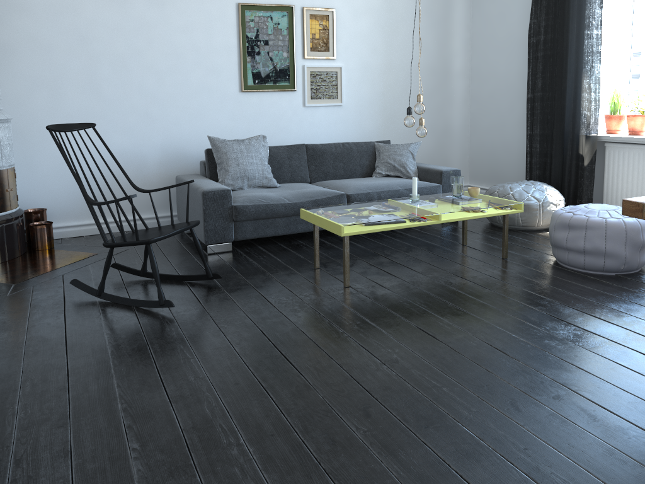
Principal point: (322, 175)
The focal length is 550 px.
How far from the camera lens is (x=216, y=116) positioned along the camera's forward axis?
17.0 ft

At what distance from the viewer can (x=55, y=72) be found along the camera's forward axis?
455 centimetres

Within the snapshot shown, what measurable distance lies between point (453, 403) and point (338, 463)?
544 millimetres

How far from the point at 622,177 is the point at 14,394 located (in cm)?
468

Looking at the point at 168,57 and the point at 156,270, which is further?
the point at 168,57

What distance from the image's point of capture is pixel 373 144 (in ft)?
18.1

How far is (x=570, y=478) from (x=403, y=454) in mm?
487

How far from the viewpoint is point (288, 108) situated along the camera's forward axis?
5472 millimetres

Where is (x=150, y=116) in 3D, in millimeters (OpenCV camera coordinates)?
(-1527, -522, 4918)

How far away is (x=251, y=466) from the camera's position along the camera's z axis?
170cm

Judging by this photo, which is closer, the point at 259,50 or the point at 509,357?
the point at 509,357

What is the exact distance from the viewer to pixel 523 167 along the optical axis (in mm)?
5771

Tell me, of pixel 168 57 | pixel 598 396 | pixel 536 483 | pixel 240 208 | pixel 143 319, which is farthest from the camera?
pixel 168 57

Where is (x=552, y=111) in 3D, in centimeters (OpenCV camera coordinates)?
(216, -60, 521)

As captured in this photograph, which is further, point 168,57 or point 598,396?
point 168,57

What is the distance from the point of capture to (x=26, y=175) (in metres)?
4.54

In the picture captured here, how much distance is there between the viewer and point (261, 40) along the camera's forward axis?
5.28m

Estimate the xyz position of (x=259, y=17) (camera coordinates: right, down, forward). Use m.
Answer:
(-0.60, -1.50, 5.24)

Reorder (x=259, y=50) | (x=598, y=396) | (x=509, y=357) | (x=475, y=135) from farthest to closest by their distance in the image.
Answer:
(x=475, y=135) > (x=259, y=50) > (x=509, y=357) > (x=598, y=396)

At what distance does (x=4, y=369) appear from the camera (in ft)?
7.75

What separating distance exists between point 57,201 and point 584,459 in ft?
14.1

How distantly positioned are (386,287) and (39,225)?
2.88m

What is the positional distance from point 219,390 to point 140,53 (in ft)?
11.4
